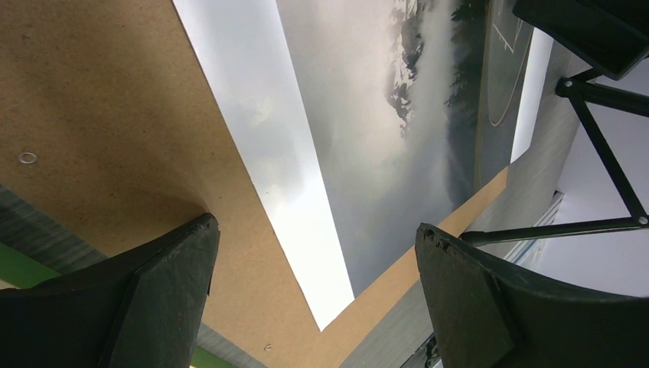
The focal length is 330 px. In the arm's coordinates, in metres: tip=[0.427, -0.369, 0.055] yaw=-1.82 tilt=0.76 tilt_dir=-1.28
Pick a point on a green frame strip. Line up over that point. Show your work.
Green frame strip: at (23, 272)
Spot straight below the gripper: (281, 198)
Error right in the image ≈ -0.101 m
Error up in the image ≈ 0.010 m (measured parallel to the ground, though from here the point appears below the landing spot)
Image right, in the arm's axes = (cos(yaw), sin(yaw)) = (cos(-1.82), sin(-1.82)) = (-0.247, -0.969)
Image up, in the arm's axes = (-sin(yaw), cos(yaw)) = (0.969, -0.247)
Move = error right · image right + error up · image up = -0.101 · (-0.247, -0.969) + 0.010 · (0.969, -0.247) = (0.035, 0.095) m
New position = tip + move = (0.427, -0.369) + (0.035, 0.095) = (0.462, -0.274) m
Length of the move = √(0.035² + 0.095²) = 0.101 m
Lined up before the move (within 0.02 m)? 0.101 ≥ 0.02, so no
